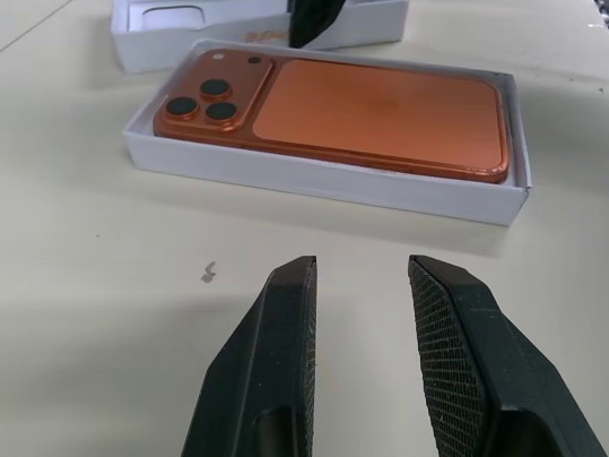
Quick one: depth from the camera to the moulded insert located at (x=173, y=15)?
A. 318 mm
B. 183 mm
A
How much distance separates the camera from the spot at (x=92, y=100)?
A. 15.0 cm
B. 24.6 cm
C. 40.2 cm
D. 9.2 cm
B
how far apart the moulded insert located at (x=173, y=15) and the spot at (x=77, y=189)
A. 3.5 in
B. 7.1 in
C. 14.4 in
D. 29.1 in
B
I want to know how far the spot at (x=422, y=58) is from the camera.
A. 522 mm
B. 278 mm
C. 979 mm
B
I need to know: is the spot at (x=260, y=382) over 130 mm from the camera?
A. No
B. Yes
A
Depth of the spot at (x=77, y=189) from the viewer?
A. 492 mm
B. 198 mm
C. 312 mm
B
